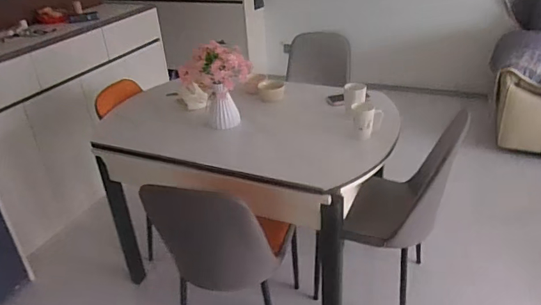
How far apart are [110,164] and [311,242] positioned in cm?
84.2

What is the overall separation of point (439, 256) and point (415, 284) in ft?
0.53

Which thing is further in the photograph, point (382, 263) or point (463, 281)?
point (382, 263)

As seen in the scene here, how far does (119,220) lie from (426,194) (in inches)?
49.21

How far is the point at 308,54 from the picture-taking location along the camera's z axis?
2562 millimetres

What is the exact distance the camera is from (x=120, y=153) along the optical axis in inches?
67.20

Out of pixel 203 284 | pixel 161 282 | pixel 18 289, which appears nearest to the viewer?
pixel 203 284

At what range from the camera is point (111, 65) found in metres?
2.58

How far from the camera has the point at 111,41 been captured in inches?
101.27

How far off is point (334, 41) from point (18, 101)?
1653mm

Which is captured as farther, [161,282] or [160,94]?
[161,282]

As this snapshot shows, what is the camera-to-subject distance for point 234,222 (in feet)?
4.60

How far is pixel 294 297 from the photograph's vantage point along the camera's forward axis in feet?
6.23

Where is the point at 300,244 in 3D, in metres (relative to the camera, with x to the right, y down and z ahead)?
(0.121, 0.375, 1.811)

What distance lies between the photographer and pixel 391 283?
230.4 cm

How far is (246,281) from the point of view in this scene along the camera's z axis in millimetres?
1512

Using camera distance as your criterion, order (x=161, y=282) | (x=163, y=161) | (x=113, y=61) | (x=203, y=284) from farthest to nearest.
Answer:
1. (x=113, y=61)
2. (x=161, y=282)
3. (x=163, y=161)
4. (x=203, y=284)

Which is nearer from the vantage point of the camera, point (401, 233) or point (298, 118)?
point (401, 233)

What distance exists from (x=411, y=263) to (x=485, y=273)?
30.3 centimetres

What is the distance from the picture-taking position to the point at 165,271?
2223 millimetres

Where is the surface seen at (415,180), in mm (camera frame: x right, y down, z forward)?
(616, 120, 1888)

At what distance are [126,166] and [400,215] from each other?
1.05 meters

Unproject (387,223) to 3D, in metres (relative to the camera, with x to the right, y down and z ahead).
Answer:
(0.418, 0.253, 1.581)
